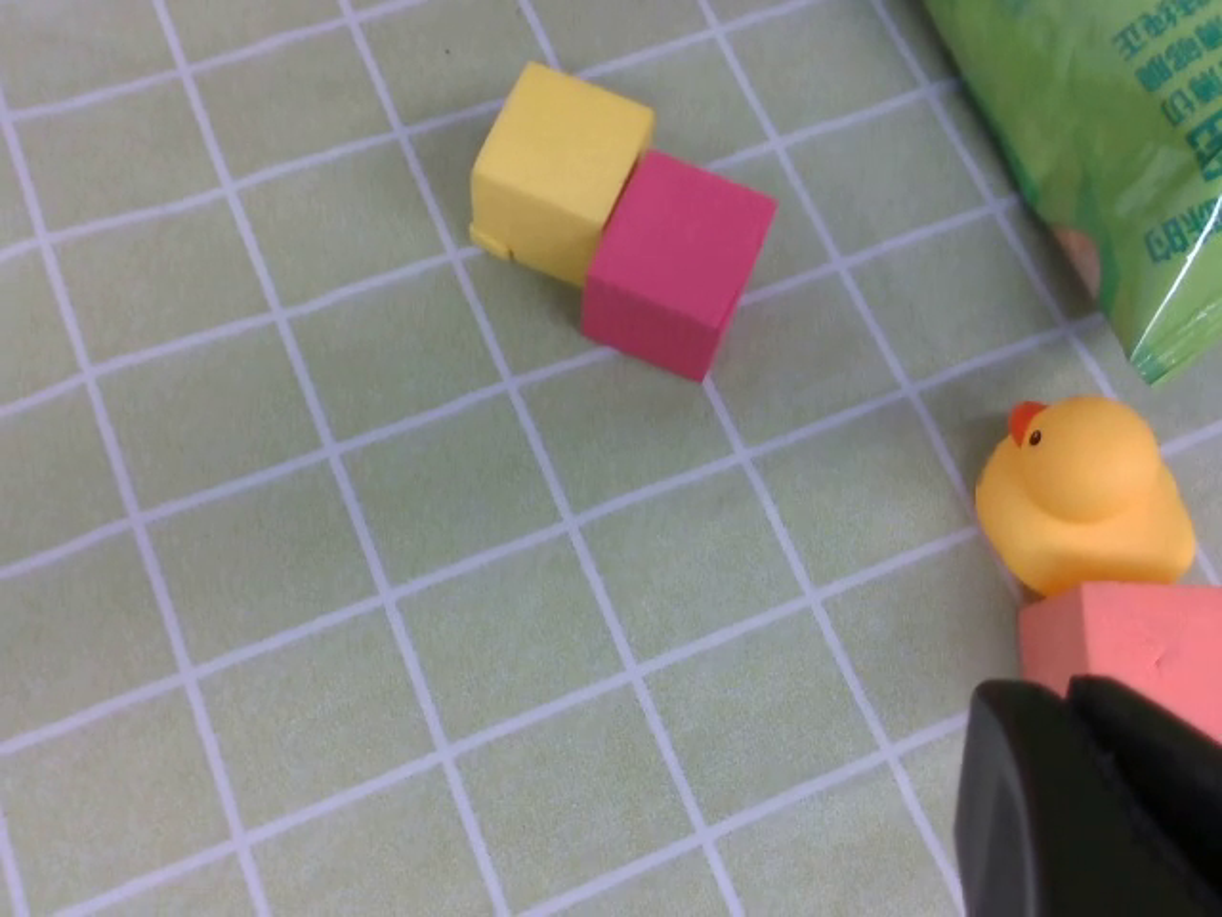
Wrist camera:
the pink cube near 684,234 physical width ... 3.6 cm
lens-to-green bag near 1096,94 distance ... 29.6 cm
the pink cube near 684,234 long side ... 5.1 cm
